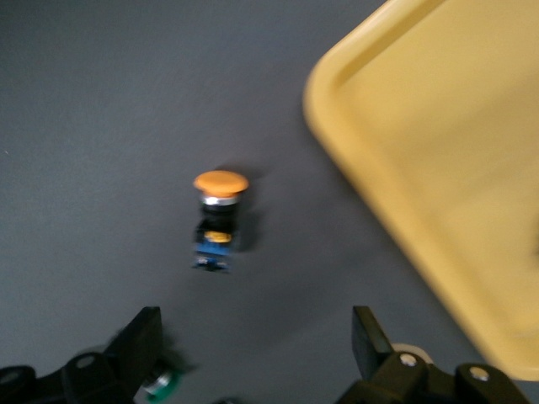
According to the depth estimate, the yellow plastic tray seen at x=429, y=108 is 24.1 centimetres from the camera.
